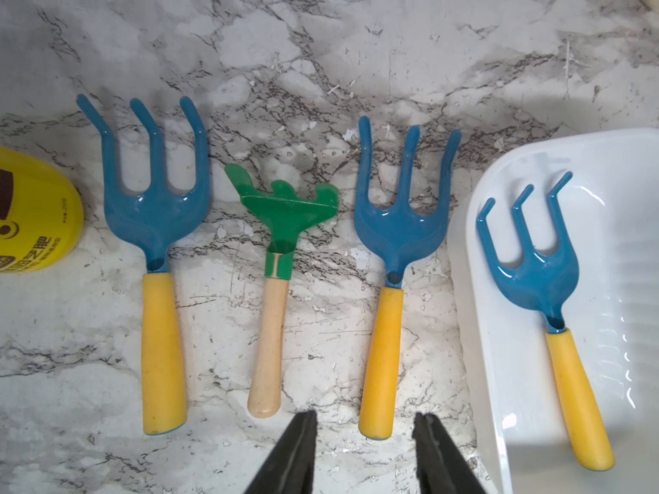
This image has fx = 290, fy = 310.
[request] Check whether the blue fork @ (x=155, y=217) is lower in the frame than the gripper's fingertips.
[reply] No
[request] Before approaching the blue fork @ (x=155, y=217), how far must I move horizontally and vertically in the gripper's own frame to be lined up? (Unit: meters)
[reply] Left by 0.15m, up by 0.02m
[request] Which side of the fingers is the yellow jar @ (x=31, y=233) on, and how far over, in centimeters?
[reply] Left by 20cm
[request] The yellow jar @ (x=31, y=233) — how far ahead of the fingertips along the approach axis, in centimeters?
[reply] 10cm
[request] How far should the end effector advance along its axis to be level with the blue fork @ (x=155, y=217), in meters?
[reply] 0.14m
